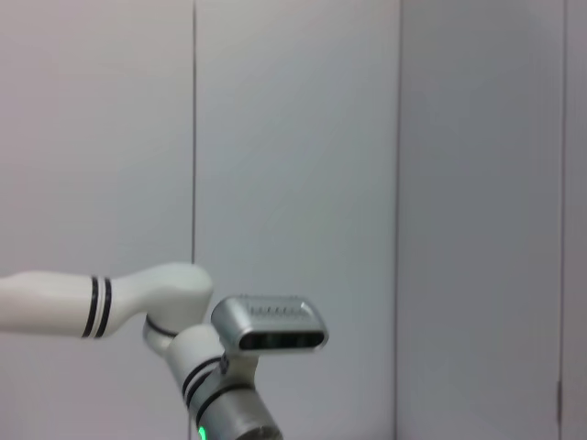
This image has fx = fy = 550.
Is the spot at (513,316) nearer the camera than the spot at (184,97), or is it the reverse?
The spot at (513,316) is in front.

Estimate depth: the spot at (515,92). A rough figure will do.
Estimated at 67 centimetres.

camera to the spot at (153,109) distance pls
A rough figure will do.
Roughly 83 centimetres.

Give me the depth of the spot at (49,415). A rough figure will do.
Looks like 80 centimetres.

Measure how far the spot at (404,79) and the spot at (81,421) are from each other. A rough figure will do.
Approximately 73 centimetres.

